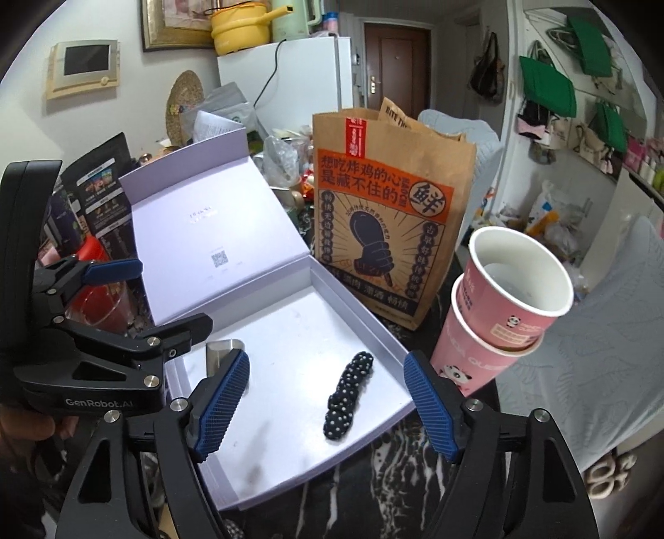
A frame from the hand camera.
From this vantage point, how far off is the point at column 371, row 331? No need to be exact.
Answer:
270 mm
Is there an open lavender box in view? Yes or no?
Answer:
yes
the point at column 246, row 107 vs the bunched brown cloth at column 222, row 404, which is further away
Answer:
The camera can't see the bunched brown cloth from here.
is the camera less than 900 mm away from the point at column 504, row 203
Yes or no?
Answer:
no
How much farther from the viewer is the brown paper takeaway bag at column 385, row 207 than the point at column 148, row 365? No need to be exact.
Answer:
140 mm
